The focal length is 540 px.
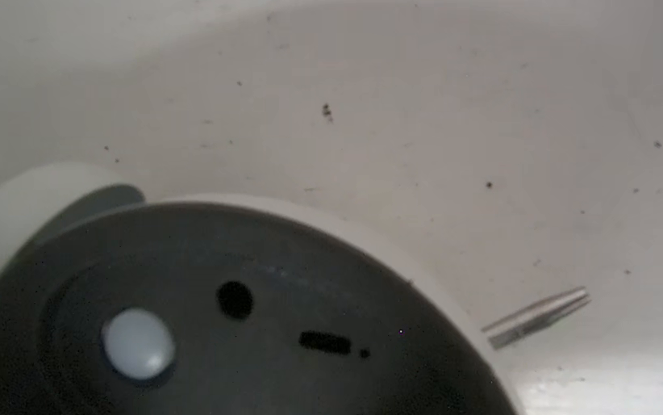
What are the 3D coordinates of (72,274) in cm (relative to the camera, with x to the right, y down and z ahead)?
(-4.0, 1.0, 8.8)

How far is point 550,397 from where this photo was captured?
0.399ft

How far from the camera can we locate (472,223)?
120 millimetres

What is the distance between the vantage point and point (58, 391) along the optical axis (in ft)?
0.302

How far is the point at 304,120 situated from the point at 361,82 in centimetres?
1.5

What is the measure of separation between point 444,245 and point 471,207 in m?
0.010

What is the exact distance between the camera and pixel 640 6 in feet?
0.352

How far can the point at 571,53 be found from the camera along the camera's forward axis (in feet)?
0.365

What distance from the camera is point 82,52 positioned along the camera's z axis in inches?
5.30

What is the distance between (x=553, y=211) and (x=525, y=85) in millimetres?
26

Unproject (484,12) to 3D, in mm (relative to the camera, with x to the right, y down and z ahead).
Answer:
(32, -36, 114)

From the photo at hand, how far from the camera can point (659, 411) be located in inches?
4.57

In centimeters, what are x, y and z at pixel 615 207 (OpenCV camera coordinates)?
(6.2, 0.0, 11.3)

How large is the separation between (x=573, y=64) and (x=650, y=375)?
0.067m

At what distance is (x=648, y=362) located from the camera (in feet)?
0.378

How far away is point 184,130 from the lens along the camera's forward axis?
0.432 ft
